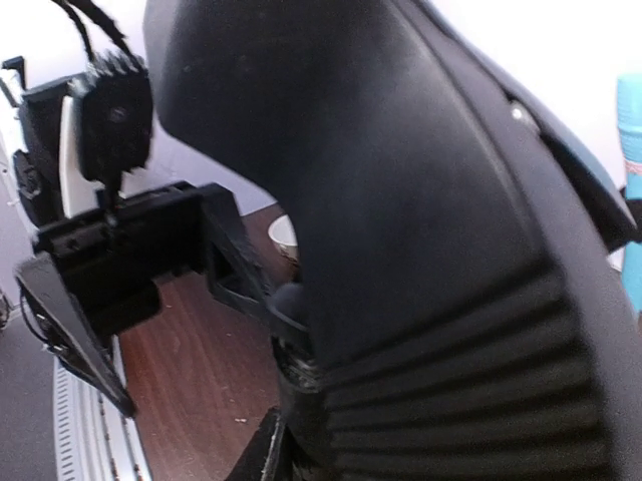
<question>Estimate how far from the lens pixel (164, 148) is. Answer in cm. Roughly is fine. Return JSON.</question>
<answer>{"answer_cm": 67}</answer>
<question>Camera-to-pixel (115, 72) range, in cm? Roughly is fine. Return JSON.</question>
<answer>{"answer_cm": 10}</answer>
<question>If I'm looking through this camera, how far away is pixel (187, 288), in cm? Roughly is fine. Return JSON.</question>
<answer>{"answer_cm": 56}</answer>
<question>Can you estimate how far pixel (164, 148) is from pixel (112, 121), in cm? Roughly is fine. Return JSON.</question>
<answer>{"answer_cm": 63}</answer>
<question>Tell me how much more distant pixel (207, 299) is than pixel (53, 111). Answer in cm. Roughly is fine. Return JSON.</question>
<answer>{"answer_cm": 38}</answer>
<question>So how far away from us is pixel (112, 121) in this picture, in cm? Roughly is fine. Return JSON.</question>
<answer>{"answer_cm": 11}</answer>
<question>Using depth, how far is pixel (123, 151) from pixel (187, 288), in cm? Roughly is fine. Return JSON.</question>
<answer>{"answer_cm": 47}</answer>
